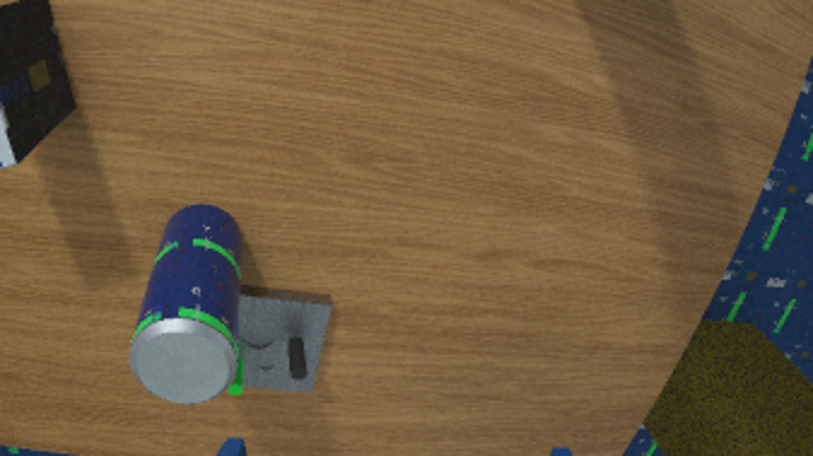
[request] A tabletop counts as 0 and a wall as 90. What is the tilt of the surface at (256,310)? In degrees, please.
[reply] 1 degree
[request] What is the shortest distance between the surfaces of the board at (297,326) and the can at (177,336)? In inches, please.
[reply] 0.4 in
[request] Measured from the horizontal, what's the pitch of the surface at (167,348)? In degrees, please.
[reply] 0 degrees
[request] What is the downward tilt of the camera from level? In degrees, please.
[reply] 60 degrees
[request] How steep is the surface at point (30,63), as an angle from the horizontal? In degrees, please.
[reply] 90 degrees
